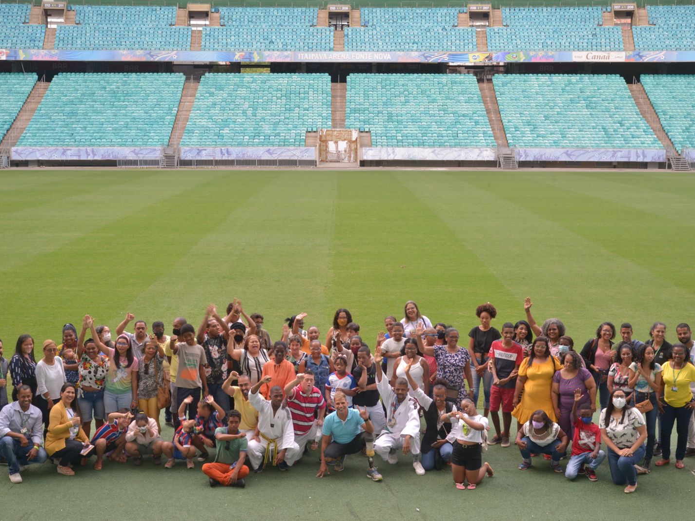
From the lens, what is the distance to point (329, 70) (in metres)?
63.2

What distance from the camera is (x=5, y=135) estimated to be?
50.9m

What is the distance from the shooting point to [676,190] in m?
33.9

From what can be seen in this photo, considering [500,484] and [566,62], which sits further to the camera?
[566,62]

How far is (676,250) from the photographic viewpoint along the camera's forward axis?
792 inches

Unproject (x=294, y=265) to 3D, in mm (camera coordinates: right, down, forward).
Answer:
(-1343, 118, 18543)

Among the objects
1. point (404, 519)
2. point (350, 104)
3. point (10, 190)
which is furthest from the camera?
point (350, 104)

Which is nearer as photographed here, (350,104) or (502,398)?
(502,398)

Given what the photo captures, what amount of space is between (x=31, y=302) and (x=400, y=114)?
43108mm

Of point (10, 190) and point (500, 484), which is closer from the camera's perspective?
point (500, 484)

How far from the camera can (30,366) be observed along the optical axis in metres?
8.67

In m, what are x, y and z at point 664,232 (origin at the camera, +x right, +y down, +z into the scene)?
(9.67, -0.84, 22.54)

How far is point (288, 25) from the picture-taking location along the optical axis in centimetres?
6473

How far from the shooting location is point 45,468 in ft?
27.8

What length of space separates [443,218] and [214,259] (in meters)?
9.42

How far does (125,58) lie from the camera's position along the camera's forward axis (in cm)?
5886

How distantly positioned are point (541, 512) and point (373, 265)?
37.2 ft

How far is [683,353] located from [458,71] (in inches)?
2247

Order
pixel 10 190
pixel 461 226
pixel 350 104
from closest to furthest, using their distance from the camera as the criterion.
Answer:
pixel 461 226
pixel 10 190
pixel 350 104

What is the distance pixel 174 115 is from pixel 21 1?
82.6 feet

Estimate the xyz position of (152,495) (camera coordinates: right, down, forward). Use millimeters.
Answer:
(-2074, 2499, 7736)

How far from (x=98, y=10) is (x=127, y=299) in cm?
5847

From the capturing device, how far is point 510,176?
1635 inches
